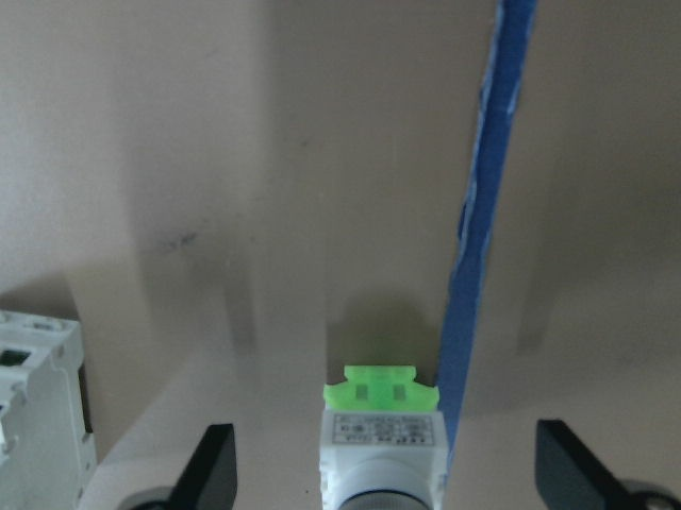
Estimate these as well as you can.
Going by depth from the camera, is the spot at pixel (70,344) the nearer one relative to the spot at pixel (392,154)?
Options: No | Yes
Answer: No
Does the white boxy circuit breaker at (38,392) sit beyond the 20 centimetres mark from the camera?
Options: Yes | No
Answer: No
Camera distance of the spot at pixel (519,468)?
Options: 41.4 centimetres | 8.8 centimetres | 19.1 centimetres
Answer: 19.1 centimetres
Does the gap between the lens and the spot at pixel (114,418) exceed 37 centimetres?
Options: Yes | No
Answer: No
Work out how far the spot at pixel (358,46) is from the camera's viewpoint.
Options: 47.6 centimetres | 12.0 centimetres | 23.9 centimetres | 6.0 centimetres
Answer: 12.0 centimetres
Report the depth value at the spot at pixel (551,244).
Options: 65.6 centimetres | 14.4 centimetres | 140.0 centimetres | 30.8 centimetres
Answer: 14.4 centimetres
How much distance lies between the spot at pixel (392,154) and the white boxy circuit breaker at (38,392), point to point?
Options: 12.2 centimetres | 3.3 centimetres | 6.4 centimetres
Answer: 12.2 centimetres
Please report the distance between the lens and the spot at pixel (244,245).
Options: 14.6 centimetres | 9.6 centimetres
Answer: 14.6 centimetres
